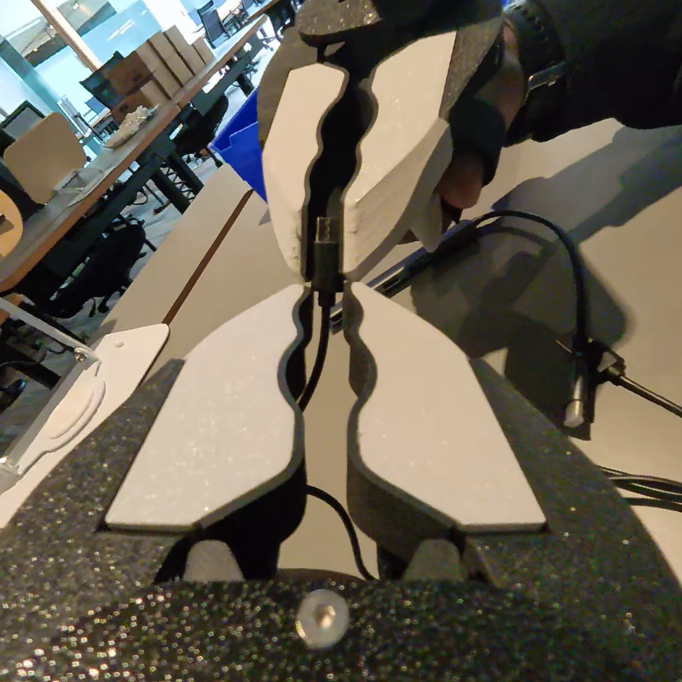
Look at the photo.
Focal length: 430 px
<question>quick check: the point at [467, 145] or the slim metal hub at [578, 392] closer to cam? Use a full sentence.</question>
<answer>Measured from the camera, the closer of the point at [467, 145] and the slim metal hub at [578, 392] is the point at [467, 145].</answer>
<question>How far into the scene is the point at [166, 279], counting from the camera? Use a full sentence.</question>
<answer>The estimated depth of the point at [166, 279] from the camera is 0.564 metres.</answer>
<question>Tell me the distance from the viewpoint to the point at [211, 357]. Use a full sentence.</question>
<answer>The point at [211, 357] lies at roughly 0.096 metres from the camera.</answer>
